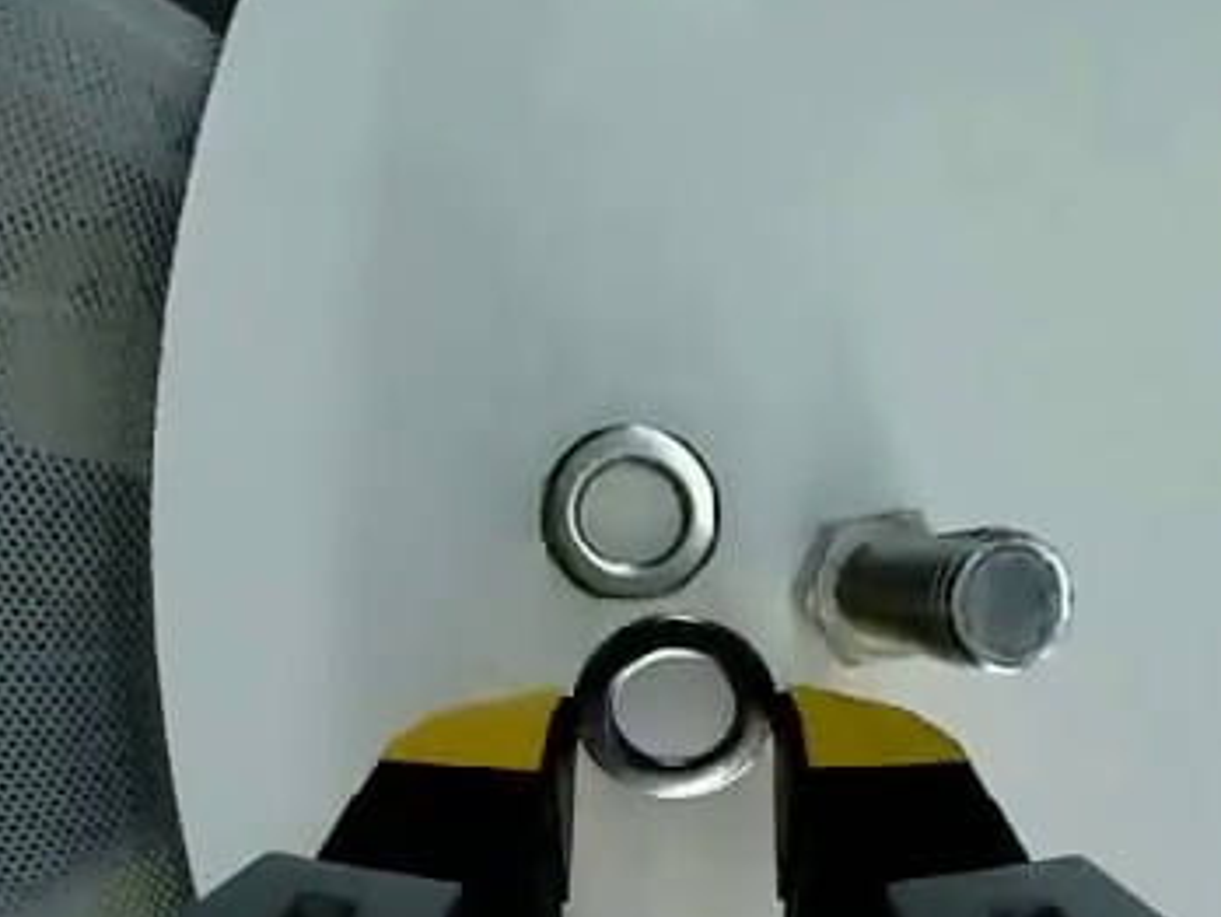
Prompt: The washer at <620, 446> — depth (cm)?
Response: 15.3 centimetres

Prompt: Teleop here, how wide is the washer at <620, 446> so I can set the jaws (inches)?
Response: 1.4 inches

